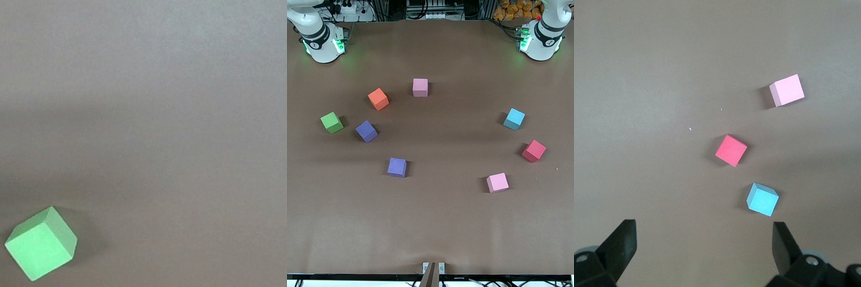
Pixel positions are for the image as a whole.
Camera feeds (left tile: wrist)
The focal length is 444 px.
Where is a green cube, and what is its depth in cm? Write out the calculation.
Pixel: (40, 241)
Edges: (14, 260), (69, 227)
Size in the image = sqrt((69 - 14)**2 + (260 - 227)**2) = 64 px
True size ~ 7.9 cm
Distance from the camera = focal length * true size / size in the image = 444 * 7.9 / 64 = 54.8 cm
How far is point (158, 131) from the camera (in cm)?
56.7
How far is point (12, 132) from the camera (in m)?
0.567
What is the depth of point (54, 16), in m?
0.538
